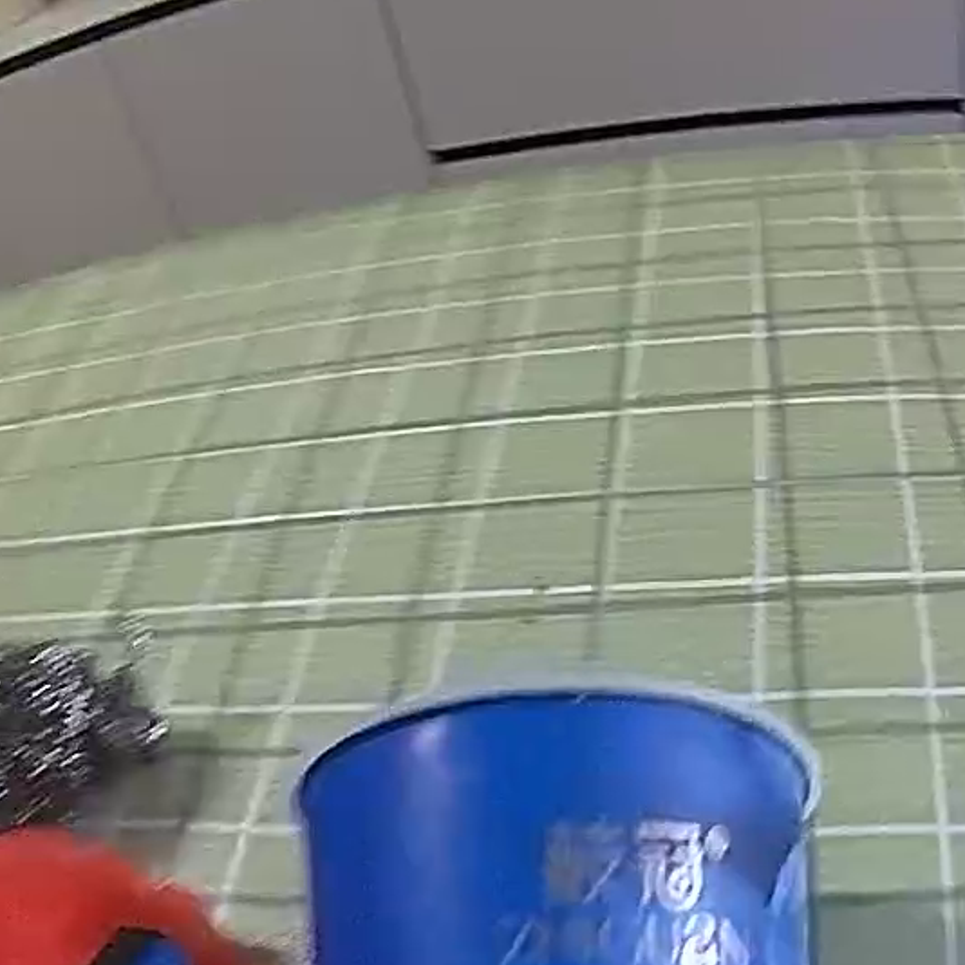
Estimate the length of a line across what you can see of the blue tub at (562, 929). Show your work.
True size ≈ 6.8 cm
Opposite edges: (308, 937), (809, 909)
Size in the image = sqrt((809 - 308)^2 + (937 - 909)^2) = 502 px
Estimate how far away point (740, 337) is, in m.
0.319
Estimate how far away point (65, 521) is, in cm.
32.7
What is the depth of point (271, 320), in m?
0.380
